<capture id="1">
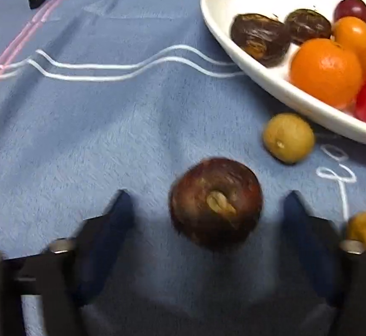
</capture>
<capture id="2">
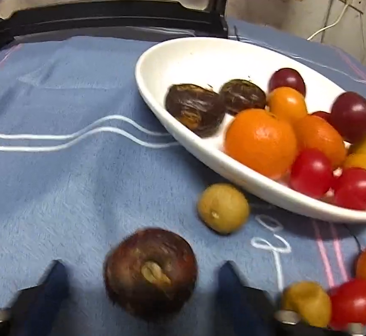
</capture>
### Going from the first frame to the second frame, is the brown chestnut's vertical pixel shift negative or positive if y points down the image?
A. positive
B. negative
A.

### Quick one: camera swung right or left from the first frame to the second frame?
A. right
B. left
A.

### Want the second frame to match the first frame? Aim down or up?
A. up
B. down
B.

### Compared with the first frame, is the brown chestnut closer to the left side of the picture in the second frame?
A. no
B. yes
B.

